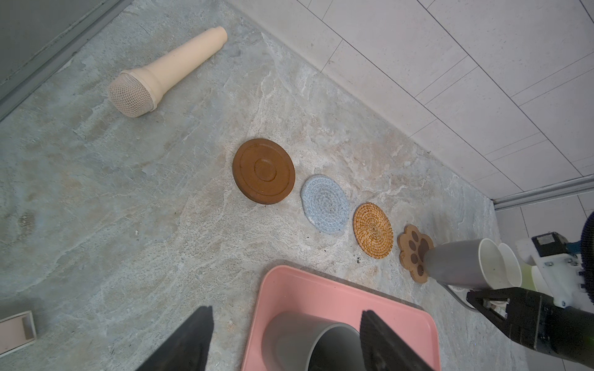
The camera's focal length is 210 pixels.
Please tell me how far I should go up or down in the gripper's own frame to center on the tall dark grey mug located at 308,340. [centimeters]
Down 11.7 centimeters.
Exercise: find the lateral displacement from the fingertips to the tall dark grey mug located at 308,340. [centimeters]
Right 1.9 centimeters.
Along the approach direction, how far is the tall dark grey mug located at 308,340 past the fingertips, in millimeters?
Approx. 55 millimeters.
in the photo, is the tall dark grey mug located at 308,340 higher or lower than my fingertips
Lower.
